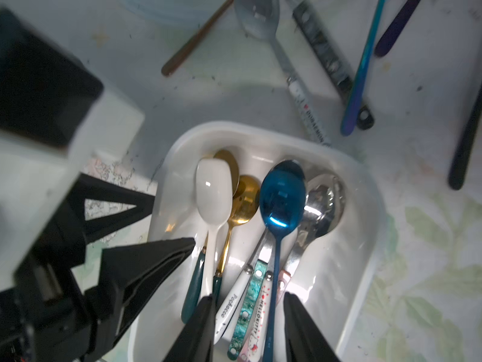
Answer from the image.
Operator: If a level laser beam moves upward across the image from its bottom, which of the silver spoon located at (325, 197) or the brown handle located at (196, 37) does it cross first?
Robot: The silver spoon
Operator: To tow the white spoon located at (213, 188) over to the long black handle located at (477, 103), which way should the robot drag it, left or right?
Robot: Right
Operator: A crop window is centered on the brown handle located at (196, 37). To re-center it on the blue spoon located at (282, 191), which way should it slide, right or left?
Robot: Right
Operator: Moving the silver spoon located at (325, 197) only sideways to close the gap with the white spoon located at (213, 188), does it go left or right?
Robot: Left
Operator: A list of the two items meant to run from right to left was accidentally written left to right. Which item heads that mistaken list, the brown handle located at (196, 37) or the silver spoon located at (325, 197)?
Robot: The brown handle
Operator: Wedging a spacer between the long black handle located at (477, 103) and the gold spoon located at (246, 201), should it be placed just left or right of the long black handle located at (477, 103) in the image?
Robot: Left
